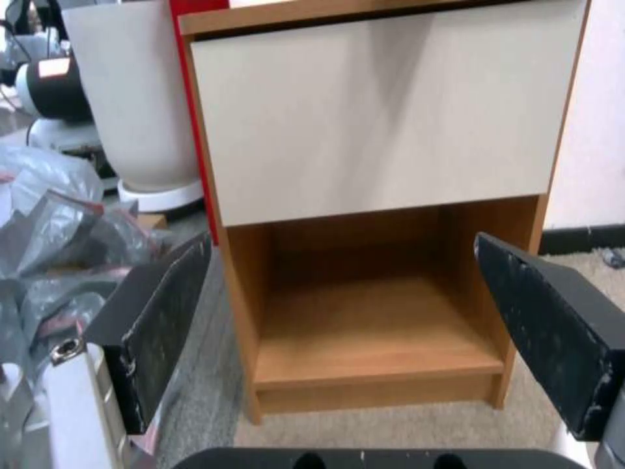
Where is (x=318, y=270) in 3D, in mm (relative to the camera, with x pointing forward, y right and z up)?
(662, 12, -58)

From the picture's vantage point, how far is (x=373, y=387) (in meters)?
0.48

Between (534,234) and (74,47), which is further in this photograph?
(74,47)

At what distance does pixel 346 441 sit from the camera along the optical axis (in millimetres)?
472

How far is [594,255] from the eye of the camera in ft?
2.46

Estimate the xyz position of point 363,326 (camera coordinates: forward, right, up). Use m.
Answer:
(0.536, 0.085, -0.118)

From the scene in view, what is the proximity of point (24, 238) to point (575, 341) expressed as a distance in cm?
71.7

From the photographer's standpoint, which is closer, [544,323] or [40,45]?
[544,323]

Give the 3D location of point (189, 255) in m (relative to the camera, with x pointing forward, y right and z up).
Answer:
(0.105, -0.041, -0.005)

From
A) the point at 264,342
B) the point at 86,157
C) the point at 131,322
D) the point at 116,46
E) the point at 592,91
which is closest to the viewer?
the point at 131,322

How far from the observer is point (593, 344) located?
2.78 inches

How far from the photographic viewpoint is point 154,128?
0.91 metres

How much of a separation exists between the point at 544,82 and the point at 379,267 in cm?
39.6

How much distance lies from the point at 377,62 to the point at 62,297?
54.7 centimetres

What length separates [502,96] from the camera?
1.005ft

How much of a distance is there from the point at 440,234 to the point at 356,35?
0.49m

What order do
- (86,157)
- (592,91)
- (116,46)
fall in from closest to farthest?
(592,91) → (116,46) → (86,157)

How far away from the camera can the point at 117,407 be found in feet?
0.24

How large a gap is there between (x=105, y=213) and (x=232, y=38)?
58.5 centimetres

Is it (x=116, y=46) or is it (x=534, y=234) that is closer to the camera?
(x=534, y=234)

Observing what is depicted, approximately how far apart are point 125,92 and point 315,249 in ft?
2.02

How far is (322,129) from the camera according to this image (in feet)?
1.04

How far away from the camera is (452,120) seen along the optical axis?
0.32 metres
